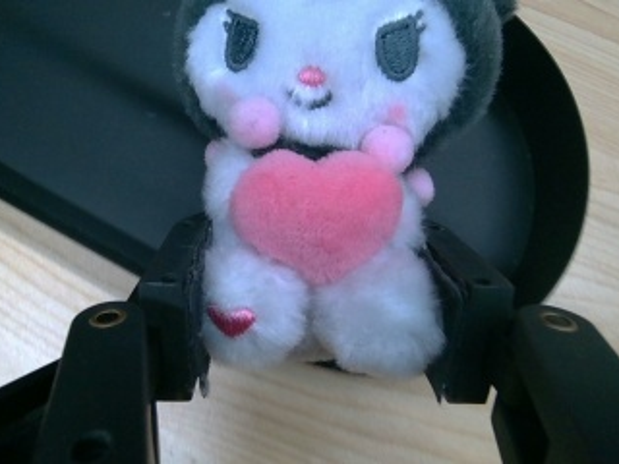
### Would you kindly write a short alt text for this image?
A black gripper holds a fluffy white and dark grey plush character with a pink heart on its front.

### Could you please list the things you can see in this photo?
I can see a plush toy holding a pink heart, a black gripper, a dark tray-like object and a light wooden surface.

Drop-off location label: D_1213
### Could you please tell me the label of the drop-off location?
The drop-off location label is D_1213.

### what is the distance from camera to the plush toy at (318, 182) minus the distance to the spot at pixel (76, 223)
-9.1 centimeters.

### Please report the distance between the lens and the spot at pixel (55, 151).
16.6 centimeters.

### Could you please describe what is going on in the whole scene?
Two black gripper jaws are positioned on either side of a soft white plush character with a dark hood and a pink heart. Behind it is a dark, tray-like object with a rounded edge, resting on a light wood-grain surface.

